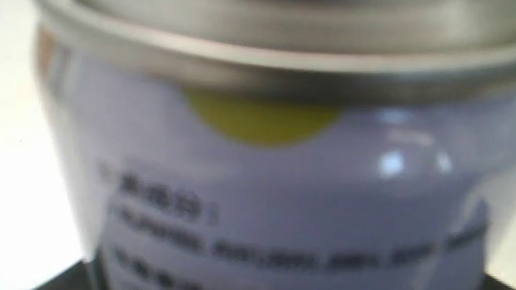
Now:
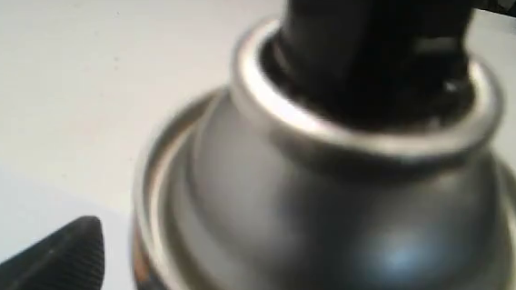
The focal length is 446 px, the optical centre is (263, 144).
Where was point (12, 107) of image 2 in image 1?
out of view
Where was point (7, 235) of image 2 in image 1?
out of view
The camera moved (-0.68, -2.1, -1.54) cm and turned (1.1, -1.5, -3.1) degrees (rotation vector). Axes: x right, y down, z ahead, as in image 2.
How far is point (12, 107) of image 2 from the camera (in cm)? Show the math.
In image 1: out of view, so can't triangulate
Depth ≈ 28.2 cm
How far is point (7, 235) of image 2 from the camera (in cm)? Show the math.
In image 1: out of view, so can't triangulate
Depth ≈ 21.0 cm
